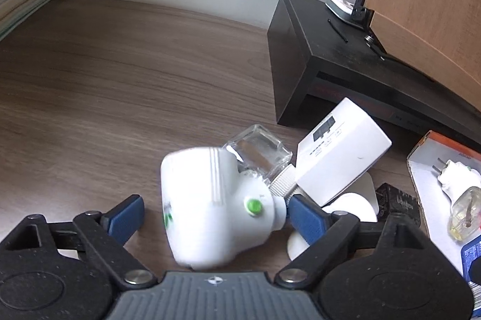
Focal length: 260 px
Find the distance between the white plug-in and the camera. [inches] Roughly is fine. Answer: about 5 inches
What's the actual width across the white plug-in, in inches? Roughly is fine. Answer: about 2 inches
